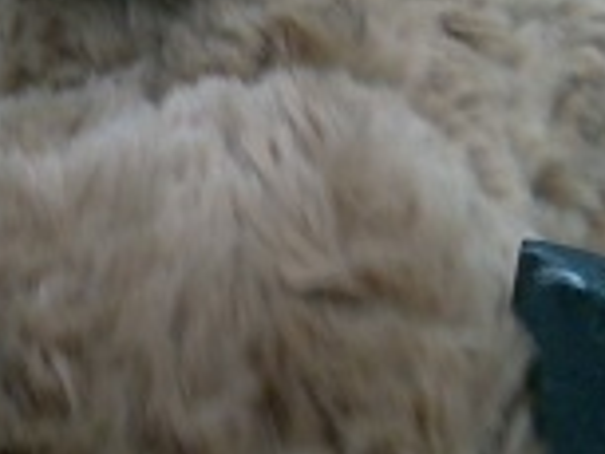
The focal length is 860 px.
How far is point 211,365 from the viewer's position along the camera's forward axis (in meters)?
0.091

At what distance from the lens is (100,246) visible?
3.64 inches

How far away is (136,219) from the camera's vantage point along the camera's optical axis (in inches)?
3.70

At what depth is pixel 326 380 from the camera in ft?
0.300

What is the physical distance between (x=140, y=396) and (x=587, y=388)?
44mm

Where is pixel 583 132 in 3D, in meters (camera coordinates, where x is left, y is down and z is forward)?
(-0.041, -0.014, 0.137)

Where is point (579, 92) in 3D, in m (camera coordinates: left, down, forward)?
(-0.041, -0.020, 0.138)

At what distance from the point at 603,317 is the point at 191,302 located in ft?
0.132

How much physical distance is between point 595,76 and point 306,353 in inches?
2.89

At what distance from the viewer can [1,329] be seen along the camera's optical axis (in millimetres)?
89

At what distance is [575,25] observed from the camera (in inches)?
5.56

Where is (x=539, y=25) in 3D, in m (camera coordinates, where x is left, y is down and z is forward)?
(-0.035, -0.031, 0.139)

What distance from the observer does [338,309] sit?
0.094 meters

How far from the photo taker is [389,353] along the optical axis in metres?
0.093

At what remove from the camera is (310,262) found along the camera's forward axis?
0.095 meters

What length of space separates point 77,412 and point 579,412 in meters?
0.050

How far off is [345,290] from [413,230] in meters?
0.010
